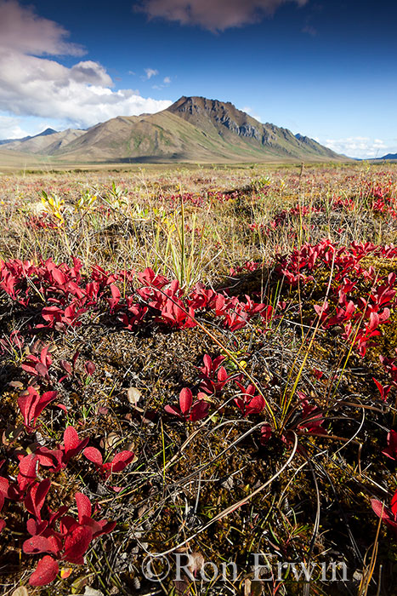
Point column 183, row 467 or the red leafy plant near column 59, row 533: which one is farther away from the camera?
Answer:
point column 183, row 467
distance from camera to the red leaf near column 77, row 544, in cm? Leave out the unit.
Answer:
26.1
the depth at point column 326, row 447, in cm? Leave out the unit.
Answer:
35.9
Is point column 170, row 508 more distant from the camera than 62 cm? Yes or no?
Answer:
no
